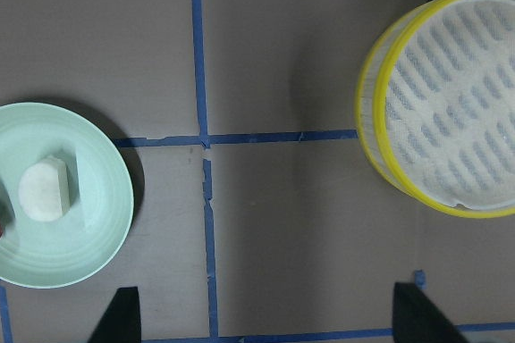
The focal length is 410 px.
**Question:** Is the plate at [59, 253] left or right of the gripper, and by how much?
**Answer:** left: 20.8cm

**Question:** What is the remaining forward travel for the fingers to reach the plate at [59, 253]?
**Answer:** roughly 29.5cm

